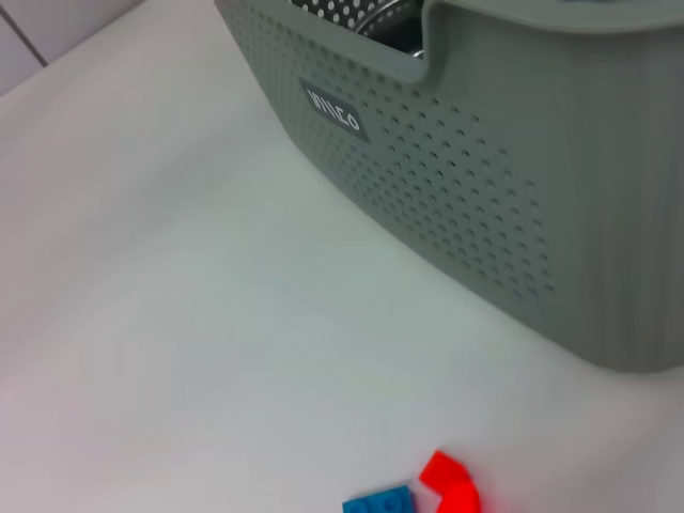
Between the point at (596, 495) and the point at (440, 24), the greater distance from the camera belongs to the point at (596, 495).
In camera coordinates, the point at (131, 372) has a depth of 0.396 m.
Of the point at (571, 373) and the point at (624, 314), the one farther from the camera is the point at (571, 373).
